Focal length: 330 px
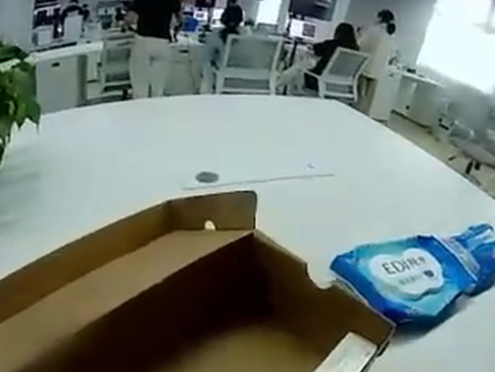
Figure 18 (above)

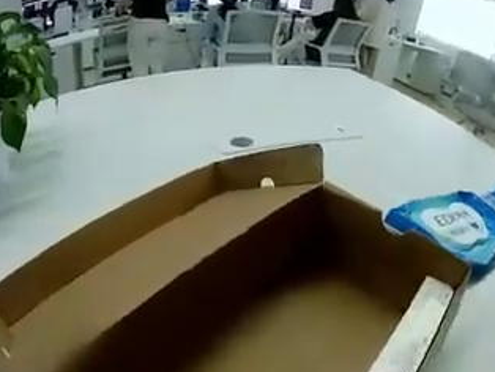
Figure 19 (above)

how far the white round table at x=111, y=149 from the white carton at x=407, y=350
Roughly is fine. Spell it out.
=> fifty-four centimetres
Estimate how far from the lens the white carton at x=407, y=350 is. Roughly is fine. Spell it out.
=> eighteen centimetres
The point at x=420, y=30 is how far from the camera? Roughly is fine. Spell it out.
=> four hundred twenty-two centimetres
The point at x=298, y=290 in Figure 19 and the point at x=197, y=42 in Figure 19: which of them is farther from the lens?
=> the point at x=197, y=42 in Figure 19
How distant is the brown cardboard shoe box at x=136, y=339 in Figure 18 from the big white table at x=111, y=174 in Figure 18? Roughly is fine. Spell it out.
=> forty centimetres
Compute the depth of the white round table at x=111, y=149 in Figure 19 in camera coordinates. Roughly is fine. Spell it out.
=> fifty-five centimetres
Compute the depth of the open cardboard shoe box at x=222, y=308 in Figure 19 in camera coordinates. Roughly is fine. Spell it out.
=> twenty-five centimetres
